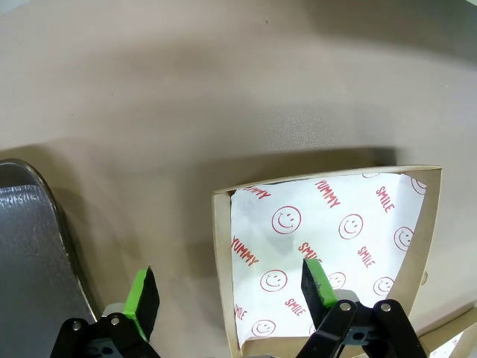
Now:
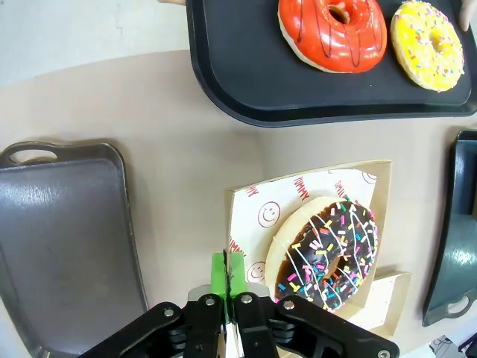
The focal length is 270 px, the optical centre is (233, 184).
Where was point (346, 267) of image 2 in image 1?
out of view
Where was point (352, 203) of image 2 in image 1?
moved
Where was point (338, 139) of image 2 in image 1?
[455, 136]
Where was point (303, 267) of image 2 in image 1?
out of view
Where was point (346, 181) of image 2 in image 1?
moved
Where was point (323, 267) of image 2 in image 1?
out of view
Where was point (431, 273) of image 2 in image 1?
out of view
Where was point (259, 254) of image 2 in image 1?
moved
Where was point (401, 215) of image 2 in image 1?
out of view
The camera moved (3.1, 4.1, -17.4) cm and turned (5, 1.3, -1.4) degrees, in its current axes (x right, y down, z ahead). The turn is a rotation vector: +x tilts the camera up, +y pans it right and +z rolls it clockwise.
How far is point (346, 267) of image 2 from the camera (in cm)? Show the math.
Match in image 1: out of view, so can't triangulate
Estimated depth: about 17.2 cm
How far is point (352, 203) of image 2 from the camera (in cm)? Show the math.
Match in image 1: it moved, so can't triangulate
Estimated depth: about 16.9 cm
